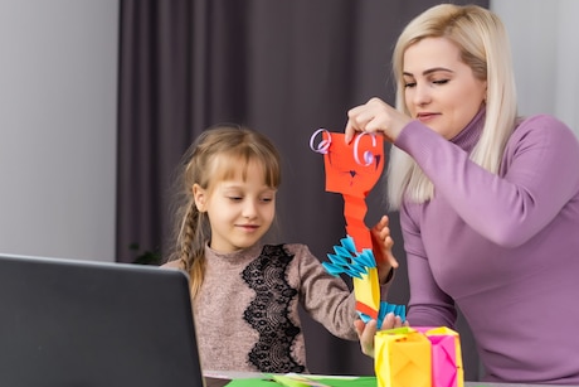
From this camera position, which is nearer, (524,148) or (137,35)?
(524,148)

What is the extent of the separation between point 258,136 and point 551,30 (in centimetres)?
103

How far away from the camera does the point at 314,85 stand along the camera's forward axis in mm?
2727

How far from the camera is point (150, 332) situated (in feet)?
3.43

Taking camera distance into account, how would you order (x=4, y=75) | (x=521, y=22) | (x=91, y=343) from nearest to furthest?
(x=91, y=343) → (x=4, y=75) → (x=521, y=22)

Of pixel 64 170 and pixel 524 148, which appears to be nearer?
pixel 524 148

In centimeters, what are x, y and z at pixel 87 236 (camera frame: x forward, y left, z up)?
(261, 60, -13)

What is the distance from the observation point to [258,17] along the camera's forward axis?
275 centimetres

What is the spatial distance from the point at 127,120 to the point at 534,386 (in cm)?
170

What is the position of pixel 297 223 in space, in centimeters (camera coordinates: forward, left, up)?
(274, -2, -9)

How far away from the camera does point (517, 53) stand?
261 cm

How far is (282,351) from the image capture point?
1.90 metres

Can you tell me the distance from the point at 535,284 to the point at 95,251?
140 centimetres

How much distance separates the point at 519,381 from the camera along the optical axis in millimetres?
1742

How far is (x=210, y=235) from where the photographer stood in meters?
2.19

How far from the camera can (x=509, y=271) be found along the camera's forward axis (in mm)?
1761

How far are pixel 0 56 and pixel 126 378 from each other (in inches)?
48.1

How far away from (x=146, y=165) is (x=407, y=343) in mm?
1739

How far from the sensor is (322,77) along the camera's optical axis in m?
2.72

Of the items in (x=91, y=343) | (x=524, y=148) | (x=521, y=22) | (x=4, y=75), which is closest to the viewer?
(x=91, y=343)

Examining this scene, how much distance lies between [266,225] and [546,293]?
23.3 inches

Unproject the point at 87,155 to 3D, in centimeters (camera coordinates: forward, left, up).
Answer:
(261, 59, 11)

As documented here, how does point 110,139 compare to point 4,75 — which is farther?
point 110,139
